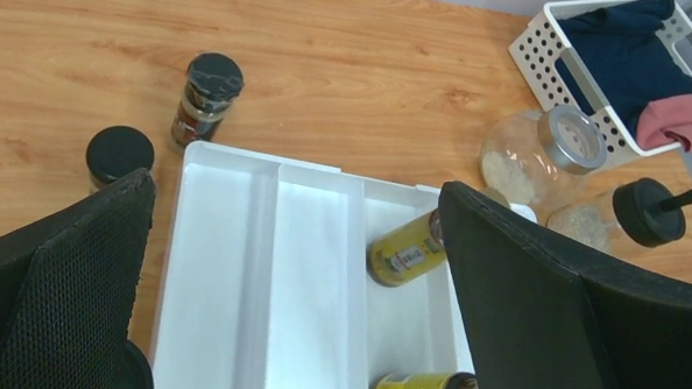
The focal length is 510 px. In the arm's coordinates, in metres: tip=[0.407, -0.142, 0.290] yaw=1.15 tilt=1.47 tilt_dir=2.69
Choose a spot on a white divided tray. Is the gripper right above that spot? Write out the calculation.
White divided tray: pixel (280, 324)
Spot straight below the gripper: (175, 342)
Gap right in the picture ~ 0.079 m
Gap up in the picture ~ 0.020 m
Picture right, in the arm's axes = (cos(yaw), sin(yaw)) = (cos(1.15), sin(1.15)) = (0.408, 0.913)
Picture up, in the arm's axes = (-sin(yaw), cos(yaw)) = (-0.913, 0.408)
Move = gap right * picture right + gap up * picture up = 0.079 * (0.408, 0.913) + 0.020 * (-0.913, 0.408) = (0.014, 0.080) m
Goal = tip + move = (0.407, -0.142) + (0.014, 0.080) = (0.421, -0.062) m
Distance to move = sqrt(0.014**2 + 0.080**2) = 0.081 m
Lined up (within 0.02 m)? 0.081 >= 0.02, so no
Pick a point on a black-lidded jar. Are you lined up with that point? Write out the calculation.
Black-lidded jar: pixel (214, 79)
Spot straight below the gripper: (175, 342)
Gap right in the picture ~ -0.011 m (measured in the arm's xy plane; from this camera angle, the point appears right of the landing spot)
Gap up in the picture ~ 0.156 m
Picture right, in the arm's axes = (cos(yaw), sin(yaw)) = (cos(1.15), sin(1.15)) = (0.408, 0.913)
Picture up, in the arm's axes = (-sin(yaw), cos(yaw)) = (-0.913, 0.408)
Move = gap right * picture right + gap up * picture up = -0.011 * (0.408, 0.913) + 0.156 * (-0.913, 0.408) = (-0.147, 0.054) m
Goal = tip + move = (0.407, -0.142) + (-0.147, 0.054) = (0.260, -0.088) m
Distance to move = sqrt((-0.147)**2 + 0.054**2) = 0.157 m
Lined up (within 0.02 m)? 0.157 >= 0.02, so no
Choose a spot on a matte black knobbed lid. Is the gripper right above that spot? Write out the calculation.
Matte black knobbed lid: pixel (650, 217)
Spot straight below the gripper: (175, 342)
Gap right in the picture ~ 0.393 m
Gap up in the picture ~ 0.118 m
Picture right, in the arm's axes = (cos(yaw), sin(yaw)) = (cos(1.15), sin(1.15)) = (0.408, 0.913)
Picture up, in the arm's axes = (-sin(yaw), cos(yaw)) = (-0.913, 0.408)
Move = gap right * picture right + gap up * picture up = 0.393 * (0.408, 0.913) + 0.118 * (-0.913, 0.408) = (0.053, 0.407) m
Goal = tip + move = (0.407, -0.142) + (0.053, 0.407) = (0.460, 0.265) m
Distance to move = sqrt(0.053**2 + 0.407**2) = 0.410 m
Lined up (within 0.02 m)? 0.410 >= 0.02, so no
